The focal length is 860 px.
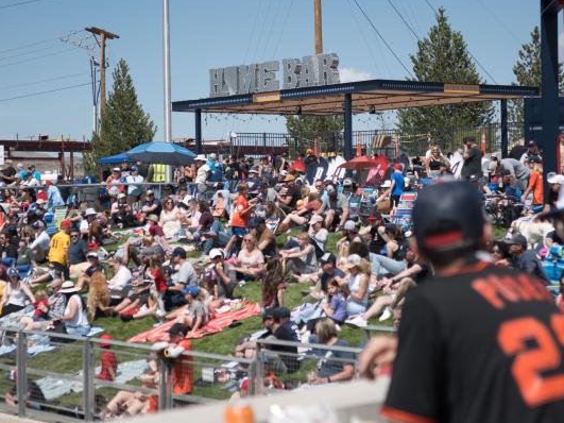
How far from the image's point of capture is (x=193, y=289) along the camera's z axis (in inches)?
534

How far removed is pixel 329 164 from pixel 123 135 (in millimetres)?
25460

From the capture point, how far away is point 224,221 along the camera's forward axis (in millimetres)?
20836

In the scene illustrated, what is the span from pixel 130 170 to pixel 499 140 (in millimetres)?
12392

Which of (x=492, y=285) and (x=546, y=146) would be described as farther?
(x=546, y=146)

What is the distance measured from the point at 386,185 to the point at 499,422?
1671cm

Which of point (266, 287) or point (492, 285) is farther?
point (266, 287)

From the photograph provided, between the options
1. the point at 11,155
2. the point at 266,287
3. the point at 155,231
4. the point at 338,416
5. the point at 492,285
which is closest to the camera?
the point at 492,285

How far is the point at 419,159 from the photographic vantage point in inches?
973

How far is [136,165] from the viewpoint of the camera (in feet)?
92.0

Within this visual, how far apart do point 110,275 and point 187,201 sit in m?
3.96

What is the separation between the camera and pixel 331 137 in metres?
33.3

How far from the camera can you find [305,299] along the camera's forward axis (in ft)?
46.2

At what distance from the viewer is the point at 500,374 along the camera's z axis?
2.22 meters

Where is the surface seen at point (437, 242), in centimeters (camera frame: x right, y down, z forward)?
(44, 9, 242)

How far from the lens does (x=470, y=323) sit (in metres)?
2.23

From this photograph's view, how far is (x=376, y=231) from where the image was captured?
1556 cm

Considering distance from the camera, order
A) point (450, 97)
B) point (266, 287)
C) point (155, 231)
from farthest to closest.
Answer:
point (450, 97), point (155, 231), point (266, 287)

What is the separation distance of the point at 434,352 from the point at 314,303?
11416 mm

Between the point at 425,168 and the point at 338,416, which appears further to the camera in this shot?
the point at 425,168

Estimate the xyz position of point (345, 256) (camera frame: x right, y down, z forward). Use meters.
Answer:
(1.07, 0.76, 14.42)

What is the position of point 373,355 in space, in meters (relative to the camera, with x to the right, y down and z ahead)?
(0.29, 0.45, 2.69)

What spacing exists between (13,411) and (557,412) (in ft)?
34.6
